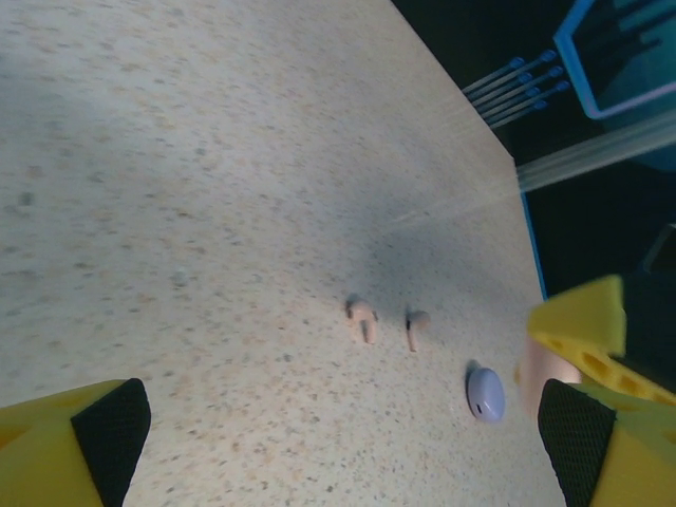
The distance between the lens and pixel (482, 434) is 0.378 meters.
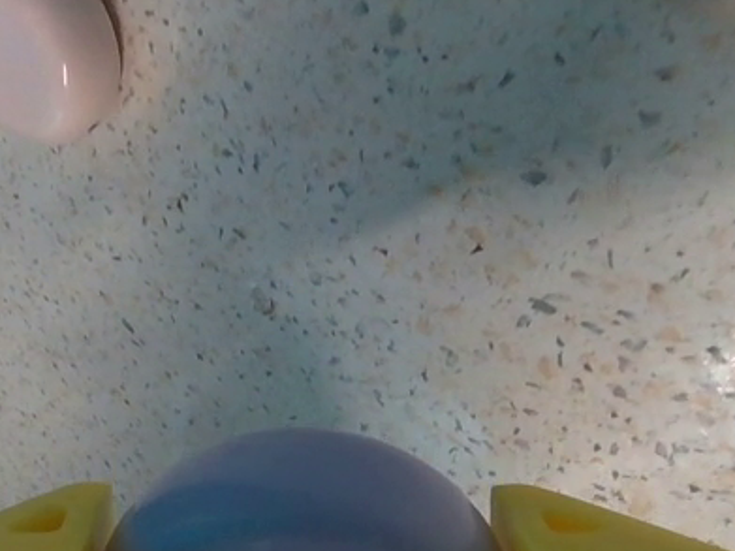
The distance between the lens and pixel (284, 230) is 0.167 meters.
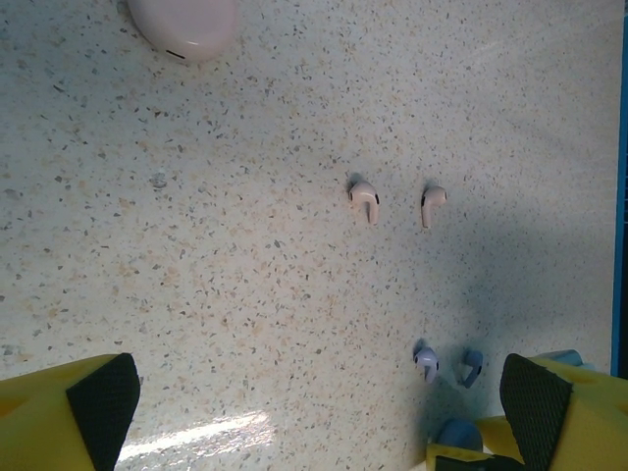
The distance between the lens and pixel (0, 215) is 0.147 meters.
